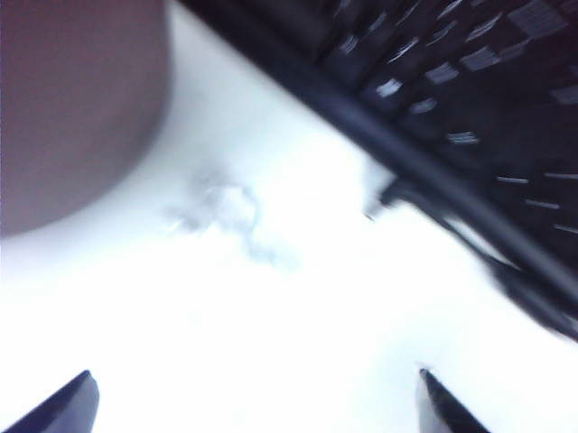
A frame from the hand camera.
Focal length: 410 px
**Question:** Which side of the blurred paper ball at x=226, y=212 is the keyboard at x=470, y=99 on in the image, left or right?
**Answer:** right

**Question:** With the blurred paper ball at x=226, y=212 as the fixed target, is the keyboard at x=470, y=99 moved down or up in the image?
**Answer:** down

